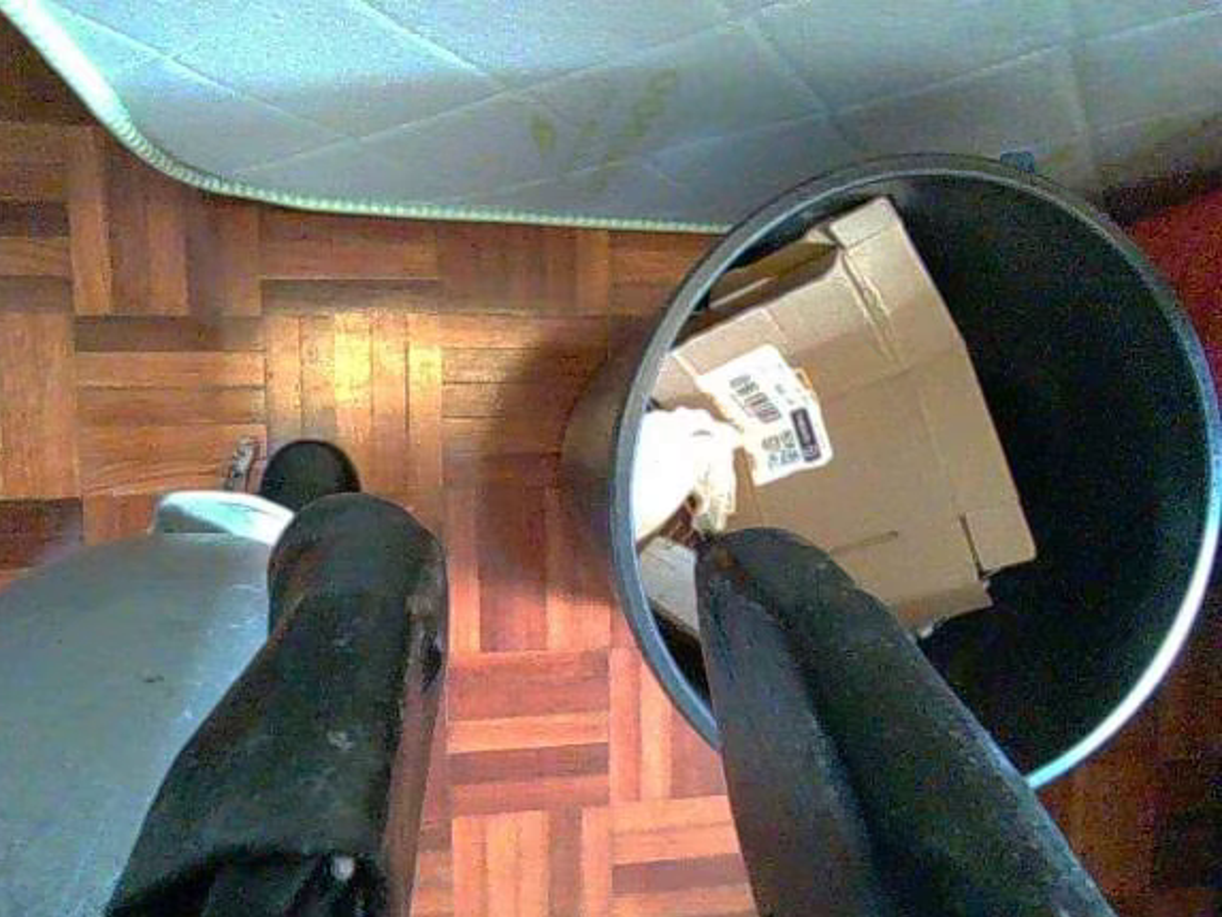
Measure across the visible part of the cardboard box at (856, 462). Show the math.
Actual size ~ 21.1 cm
Opposite edges: (755, 265), (936, 617)
Size in pixels = sqrt((936 - 755)**2 + (617 - 265)**2) = 396 px
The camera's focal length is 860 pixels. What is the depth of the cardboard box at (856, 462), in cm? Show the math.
Distance from the camera = focal length * actual size / size in pixels = 860 * 21.1 / 396 = 45.8 cm
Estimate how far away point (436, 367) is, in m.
0.630
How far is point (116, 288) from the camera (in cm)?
58.1
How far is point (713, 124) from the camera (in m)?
0.399
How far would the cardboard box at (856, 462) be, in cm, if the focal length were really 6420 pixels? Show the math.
Distance from the camera = focal length * actual size / size in pixels = 6420 * 21.1 / 396 = 342.1 cm
